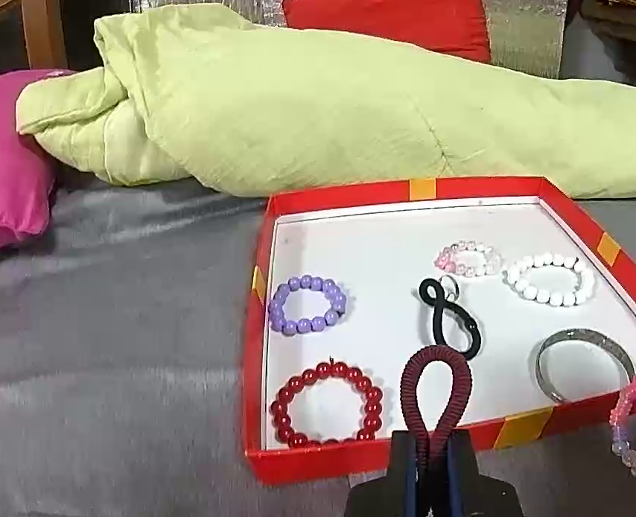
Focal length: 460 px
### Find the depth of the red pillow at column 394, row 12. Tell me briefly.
That's 32.8 inches.

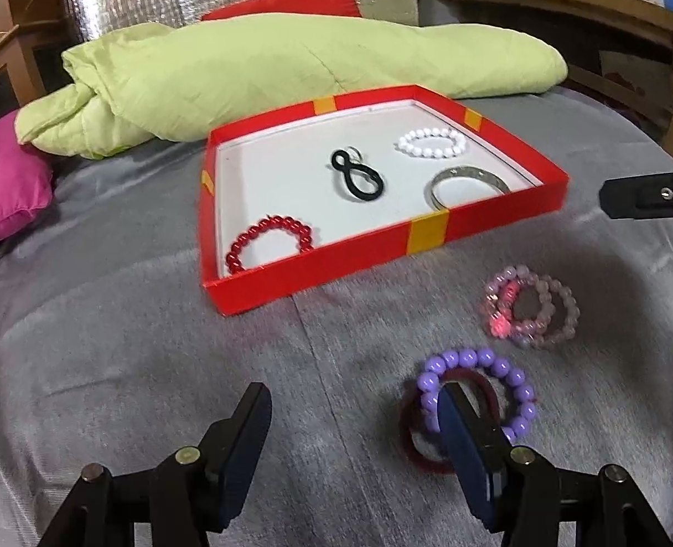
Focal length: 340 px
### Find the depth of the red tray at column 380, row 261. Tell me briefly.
That's 8.1 inches.

